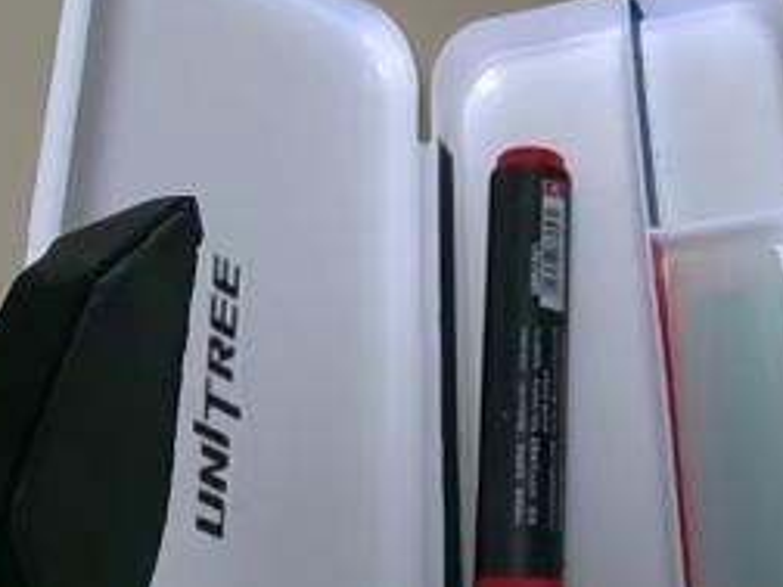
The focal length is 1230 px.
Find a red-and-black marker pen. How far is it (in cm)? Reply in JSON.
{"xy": [523, 430], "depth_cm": 24.6}
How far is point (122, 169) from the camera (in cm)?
23.0
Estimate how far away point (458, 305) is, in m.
0.273
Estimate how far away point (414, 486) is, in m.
0.250
